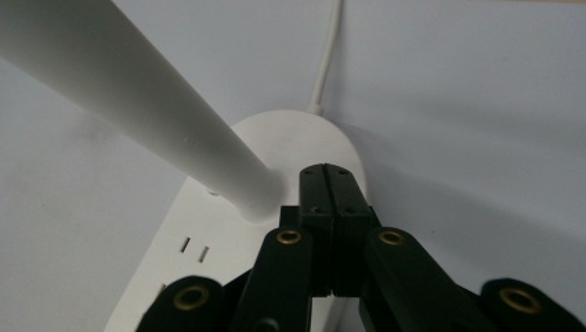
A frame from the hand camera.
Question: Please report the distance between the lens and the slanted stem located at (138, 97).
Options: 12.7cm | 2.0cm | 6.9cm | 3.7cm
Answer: 6.9cm

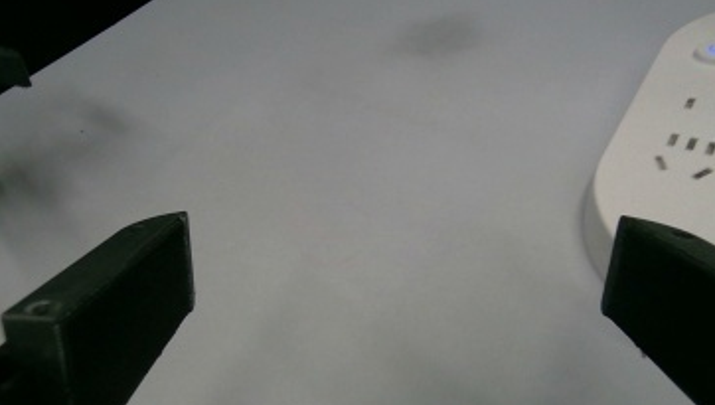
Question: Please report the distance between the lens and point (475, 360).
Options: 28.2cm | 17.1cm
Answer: 17.1cm

